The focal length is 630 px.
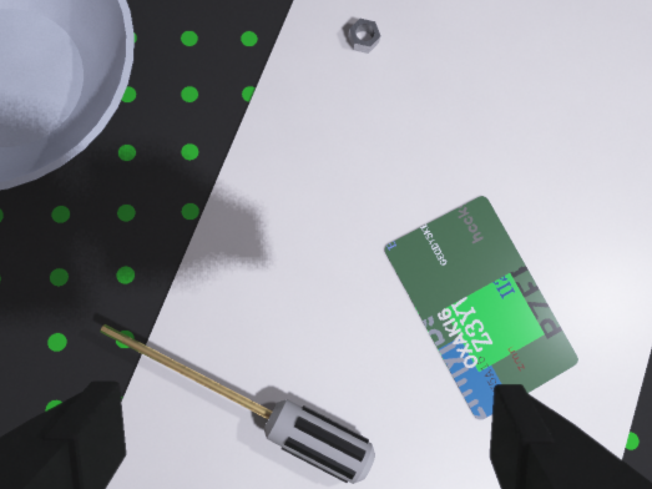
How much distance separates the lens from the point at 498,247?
0.28 meters

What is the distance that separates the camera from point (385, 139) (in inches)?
11.34

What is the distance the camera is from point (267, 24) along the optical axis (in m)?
0.30

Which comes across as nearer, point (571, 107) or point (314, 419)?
point (314, 419)

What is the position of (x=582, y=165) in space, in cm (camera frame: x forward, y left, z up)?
(29.2, -12.0, 3.7)

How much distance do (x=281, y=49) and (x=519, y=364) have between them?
0.18 meters

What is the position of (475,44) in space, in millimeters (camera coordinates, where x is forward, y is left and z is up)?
(300, -71, 95)

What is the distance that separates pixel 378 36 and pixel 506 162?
3.25 inches

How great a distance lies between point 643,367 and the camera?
0.28m

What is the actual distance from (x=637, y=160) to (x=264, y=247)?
0.18m

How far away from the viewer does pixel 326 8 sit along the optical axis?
0.978 ft

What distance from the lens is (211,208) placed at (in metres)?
0.28

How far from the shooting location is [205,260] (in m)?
0.27

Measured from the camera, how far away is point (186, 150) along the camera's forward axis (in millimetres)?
283

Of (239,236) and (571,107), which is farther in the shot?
(571,107)

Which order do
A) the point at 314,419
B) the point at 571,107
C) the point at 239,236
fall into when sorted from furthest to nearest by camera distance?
the point at 571,107, the point at 239,236, the point at 314,419

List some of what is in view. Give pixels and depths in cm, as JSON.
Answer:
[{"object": "nut", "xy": [367, 28], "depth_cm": 29.4}, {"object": "screwdriver", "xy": [287, 424], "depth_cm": 24.5}, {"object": "bowl", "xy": [34, 64], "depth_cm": 28.2}, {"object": "card", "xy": [480, 305], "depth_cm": 27.6}]

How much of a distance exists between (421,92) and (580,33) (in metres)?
0.09
